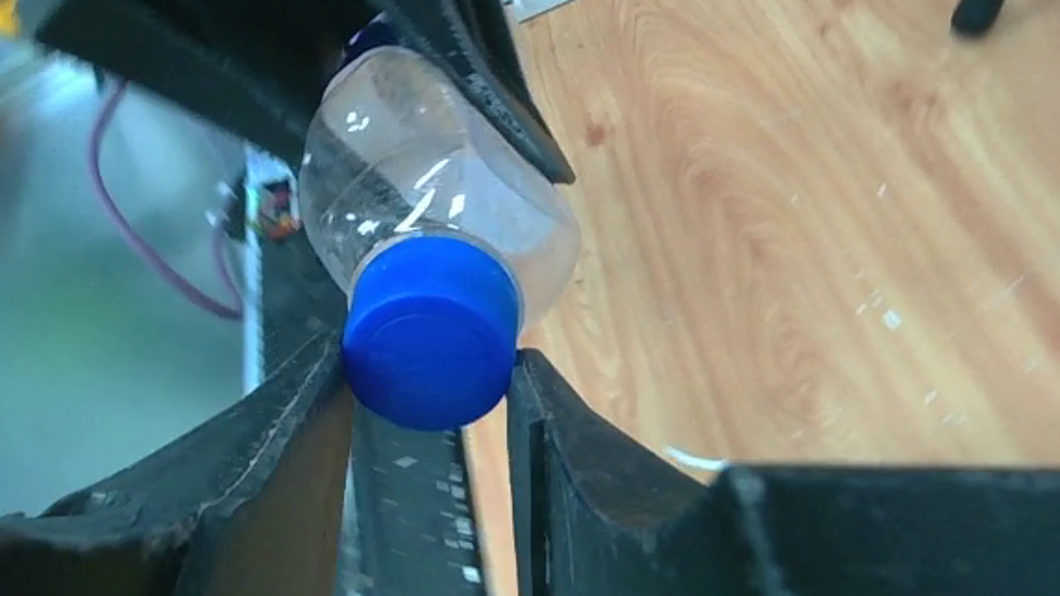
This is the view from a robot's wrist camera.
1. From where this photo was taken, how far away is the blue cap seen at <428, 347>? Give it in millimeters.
About 129 mm from the camera.
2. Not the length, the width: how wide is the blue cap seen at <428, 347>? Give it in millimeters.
Maybe 28 mm.
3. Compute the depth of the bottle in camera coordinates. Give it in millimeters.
It's 152 mm away.
